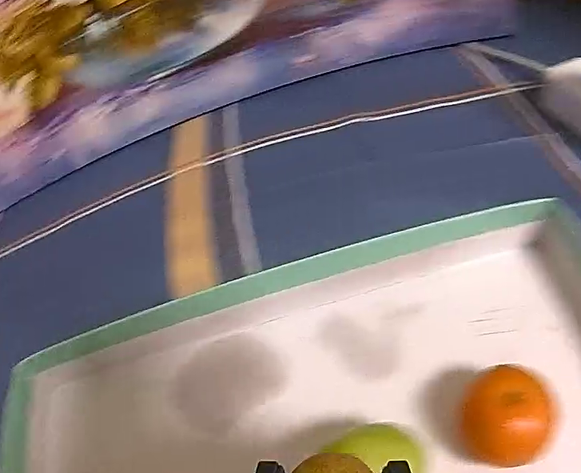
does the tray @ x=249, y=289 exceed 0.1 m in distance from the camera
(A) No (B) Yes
B
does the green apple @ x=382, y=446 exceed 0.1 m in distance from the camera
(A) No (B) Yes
B
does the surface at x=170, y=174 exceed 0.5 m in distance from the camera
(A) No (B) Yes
A
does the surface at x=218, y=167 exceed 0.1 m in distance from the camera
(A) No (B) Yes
B
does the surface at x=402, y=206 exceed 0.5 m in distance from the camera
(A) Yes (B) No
B
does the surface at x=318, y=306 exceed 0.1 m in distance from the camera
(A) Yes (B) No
A
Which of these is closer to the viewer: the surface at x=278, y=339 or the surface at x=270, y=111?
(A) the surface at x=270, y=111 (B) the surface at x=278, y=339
B
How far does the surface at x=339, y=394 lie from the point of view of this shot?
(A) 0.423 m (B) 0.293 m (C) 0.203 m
C
